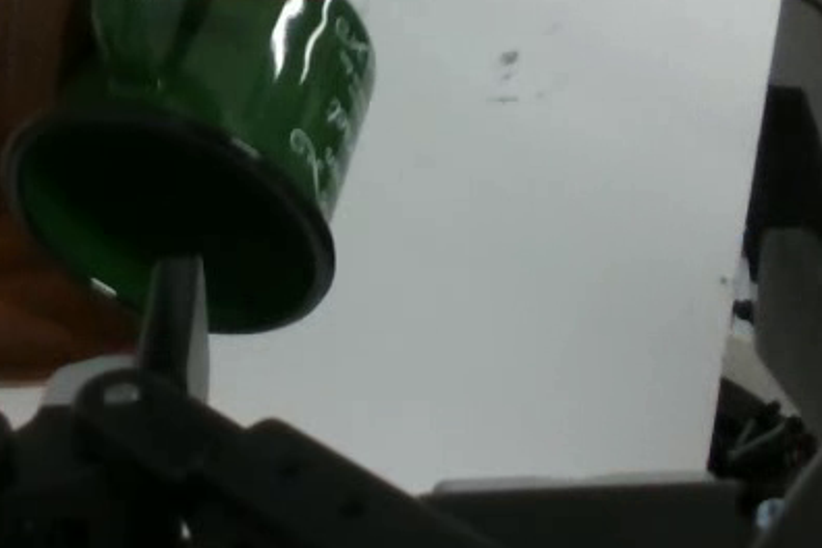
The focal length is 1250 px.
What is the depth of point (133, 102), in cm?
30.3
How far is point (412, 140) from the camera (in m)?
0.479
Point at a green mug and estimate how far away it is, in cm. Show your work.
Location: (202, 133)
Edges: (80, 70), (337, 195)
Apparent size = sqrt((337 - 80)**2 + (195 - 70)**2) = 286 px
Real size ~ 7.4 cm
Depth = focal length * real size / apparent size = 1250 * 7.4 / 286 = 32.3 cm
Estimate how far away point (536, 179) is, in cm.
48.4
